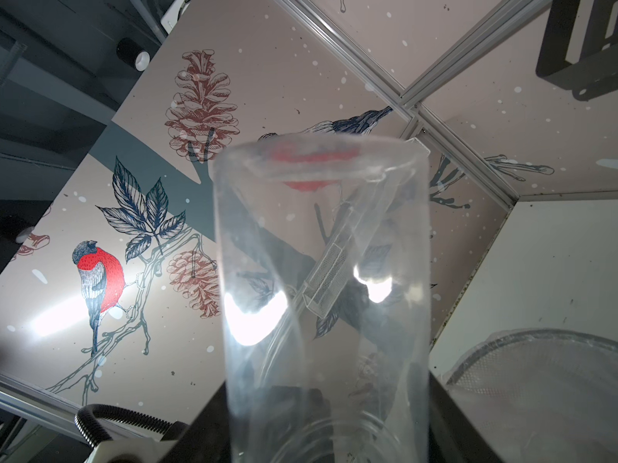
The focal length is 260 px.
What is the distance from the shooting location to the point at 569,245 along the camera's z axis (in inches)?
19.67

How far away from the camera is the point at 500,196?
0.724m

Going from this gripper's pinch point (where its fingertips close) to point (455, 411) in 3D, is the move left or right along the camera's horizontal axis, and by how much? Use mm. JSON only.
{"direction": "right", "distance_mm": 31}

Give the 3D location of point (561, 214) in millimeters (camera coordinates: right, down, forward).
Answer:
(580, -37, 550)

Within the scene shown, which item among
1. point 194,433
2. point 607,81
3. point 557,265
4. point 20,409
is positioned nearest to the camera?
point 194,433

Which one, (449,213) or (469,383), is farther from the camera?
(449,213)

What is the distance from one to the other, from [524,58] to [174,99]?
2.350ft

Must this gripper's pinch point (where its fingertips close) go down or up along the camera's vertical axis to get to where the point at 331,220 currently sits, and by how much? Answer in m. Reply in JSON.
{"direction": "up", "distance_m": 0.053}

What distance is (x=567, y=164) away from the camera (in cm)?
52.3

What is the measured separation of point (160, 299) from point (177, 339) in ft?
0.335

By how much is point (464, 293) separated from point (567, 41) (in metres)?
0.559

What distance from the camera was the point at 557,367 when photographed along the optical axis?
0.785 ft

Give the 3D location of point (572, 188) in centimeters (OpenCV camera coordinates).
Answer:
(62.5, -9.4, 56.5)

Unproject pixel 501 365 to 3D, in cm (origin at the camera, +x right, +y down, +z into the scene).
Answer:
(20.9, 13.6, 26.6)

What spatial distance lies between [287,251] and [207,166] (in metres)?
0.644

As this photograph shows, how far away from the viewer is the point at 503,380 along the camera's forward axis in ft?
0.893

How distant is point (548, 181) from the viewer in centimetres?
59.8

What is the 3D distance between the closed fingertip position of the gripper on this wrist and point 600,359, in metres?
0.262

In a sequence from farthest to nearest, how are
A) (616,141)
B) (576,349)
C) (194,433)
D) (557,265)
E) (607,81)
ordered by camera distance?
(557,265) > (616,141) > (607,81) > (576,349) > (194,433)

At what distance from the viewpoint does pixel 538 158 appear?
563 millimetres

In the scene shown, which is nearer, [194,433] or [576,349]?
[194,433]

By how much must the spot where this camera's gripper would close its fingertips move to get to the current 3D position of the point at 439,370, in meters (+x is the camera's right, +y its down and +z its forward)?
(0.316, 0.270, 0.523)

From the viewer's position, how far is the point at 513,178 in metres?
0.671

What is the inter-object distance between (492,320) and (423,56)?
56.9cm

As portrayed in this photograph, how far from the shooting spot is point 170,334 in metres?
0.668

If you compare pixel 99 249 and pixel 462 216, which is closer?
pixel 99 249
